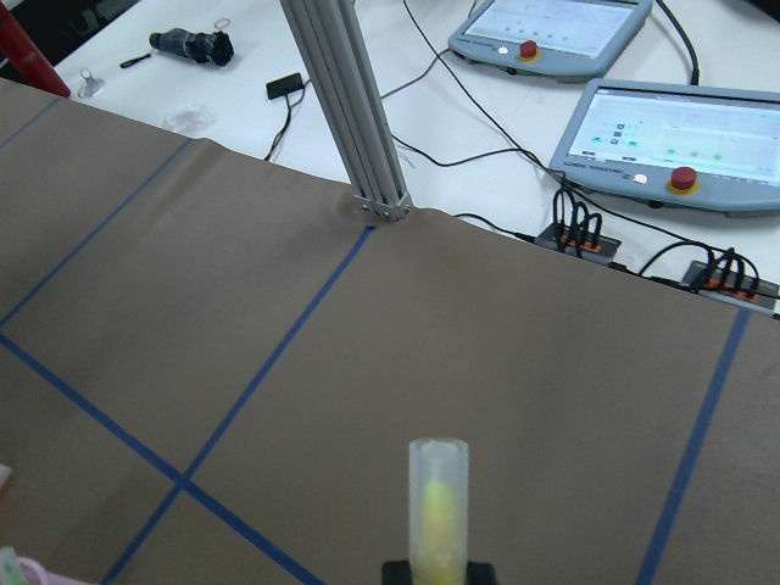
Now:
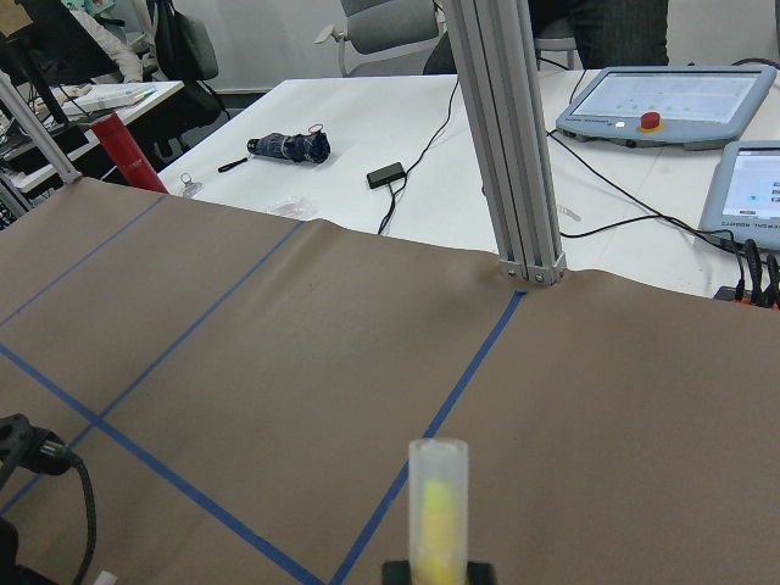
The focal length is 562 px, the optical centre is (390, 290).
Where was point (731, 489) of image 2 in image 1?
[491, 401]
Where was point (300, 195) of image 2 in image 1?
[200, 102]
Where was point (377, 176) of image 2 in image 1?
[276, 86]
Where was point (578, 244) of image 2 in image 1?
[447, 173]
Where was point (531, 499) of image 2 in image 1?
[346, 406]
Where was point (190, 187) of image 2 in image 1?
[91, 83]
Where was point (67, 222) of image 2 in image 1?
out of view
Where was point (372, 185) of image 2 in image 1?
[270, 96]
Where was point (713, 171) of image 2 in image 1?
[575, 107]
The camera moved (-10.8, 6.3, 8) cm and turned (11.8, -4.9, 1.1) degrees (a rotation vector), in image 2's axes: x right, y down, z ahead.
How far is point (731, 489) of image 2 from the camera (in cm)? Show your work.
In image 1: (491, 401)
Lens distortion: small
Corrected for the turn = (491, 401) rotated by (-11.8, 4.9, -1.1) degrees = (554, 529)
Parallax in x = 554 - 731 = -177 px
Pixels from centre = 554 - 390 = 164 px
Depth = (focal length × move right - pixels from centre × move ahead) / parallax = (562 × (-10.8) - 164 × 8) / (-177) = (-6069.6 - 1312) / (-177) = -7381.6 / (-177) = 41.7 cm
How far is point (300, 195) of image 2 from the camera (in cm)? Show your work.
In image 1: (200, 102)
Lens distortion: small
Corrected for the turn = (200, 102) rotated by (-11.8, 4.9, -1.1) degrees = (257, 230)
Parallax in x = 257 - 300 = -43 px
Pixels from centre = 257 - 390 = -133 px
Depth = (focal length × move right - pixels from centre × move ahead) / parallax = (562 × (-10.8) - (-133) × 8) / (-43) = (-6069.6 - (-1064)) / (-43) = -5005.6 / (-43) = 116.4 cm
